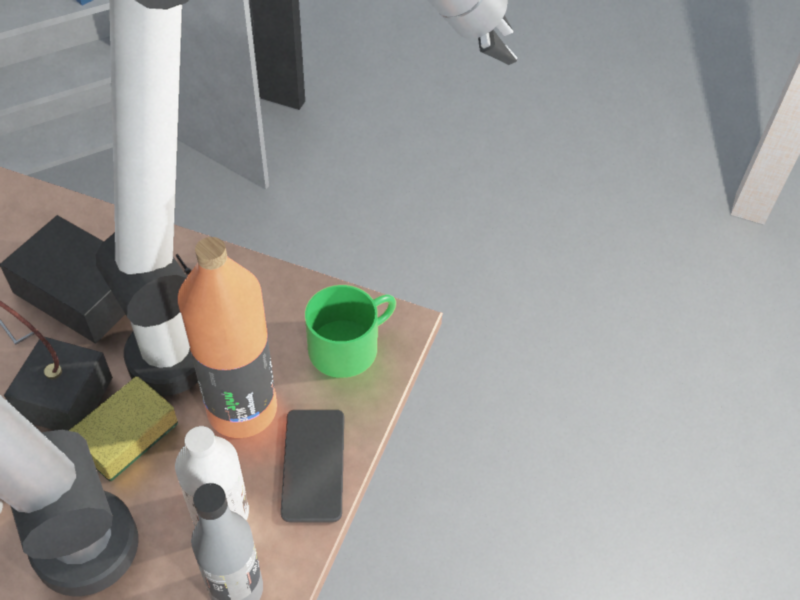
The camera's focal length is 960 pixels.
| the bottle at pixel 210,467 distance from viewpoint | 3.3 feet. |
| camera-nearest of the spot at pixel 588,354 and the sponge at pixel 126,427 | The sponge at pixel 126,427. |
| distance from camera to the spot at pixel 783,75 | 9.3 feet. |
